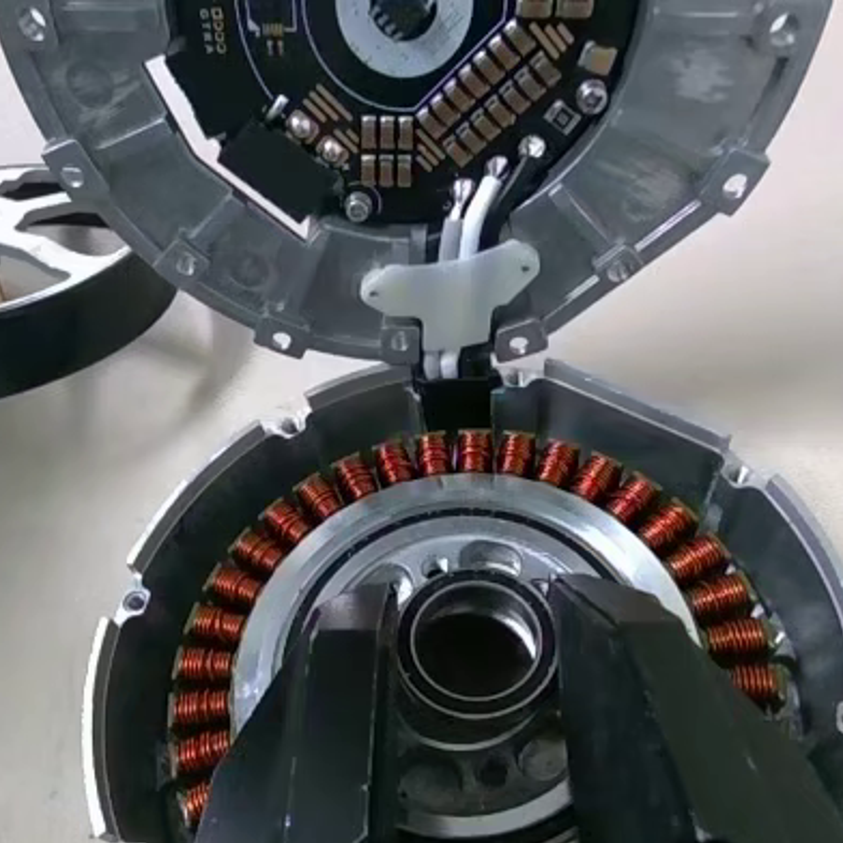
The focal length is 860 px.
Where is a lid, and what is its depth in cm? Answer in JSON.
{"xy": [396, 181], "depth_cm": 10.7}
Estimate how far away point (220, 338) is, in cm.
17.1
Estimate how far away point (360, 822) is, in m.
0.062
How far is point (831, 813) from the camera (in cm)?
6.4
